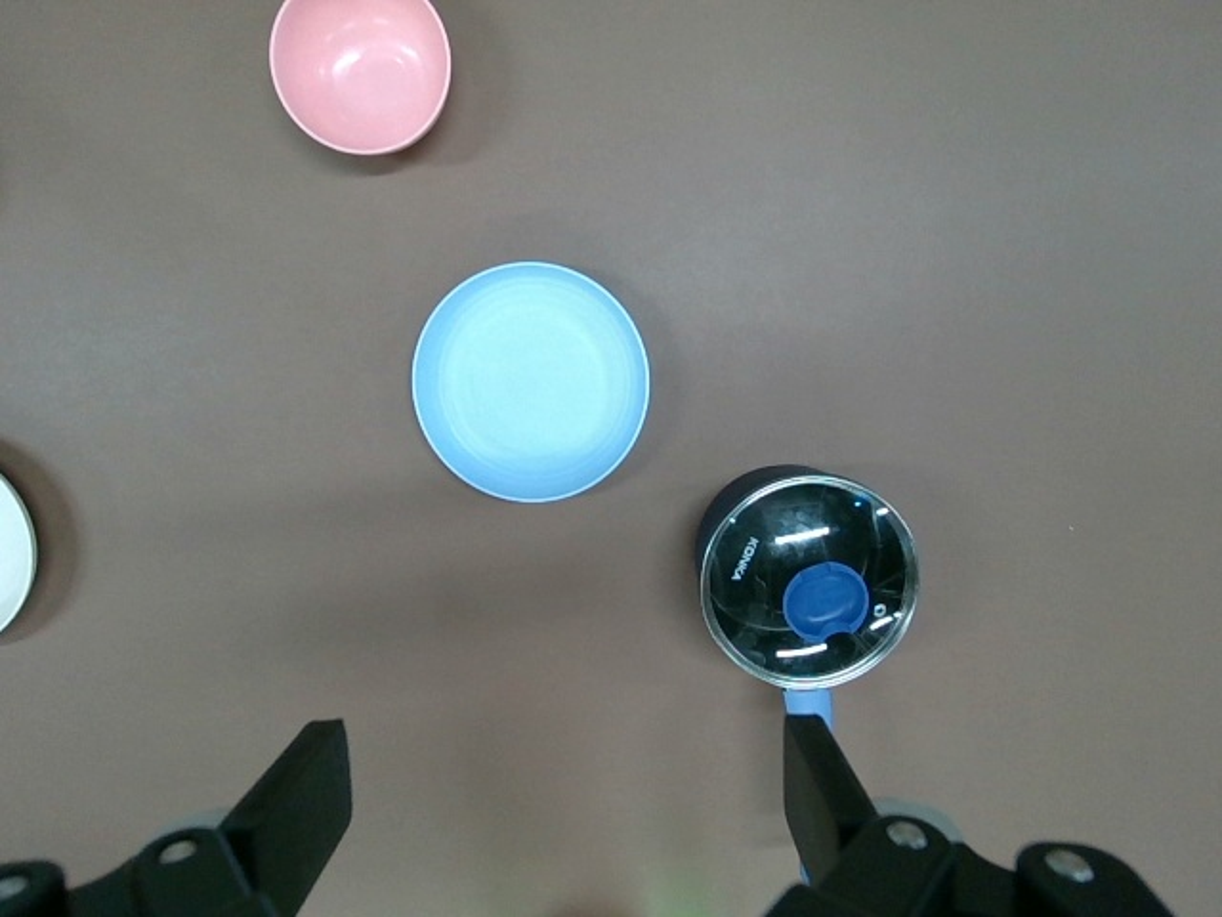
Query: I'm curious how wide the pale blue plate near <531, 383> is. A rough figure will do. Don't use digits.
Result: twenty centimetres
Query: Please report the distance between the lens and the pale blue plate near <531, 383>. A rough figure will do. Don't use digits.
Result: sixty-four centimetres
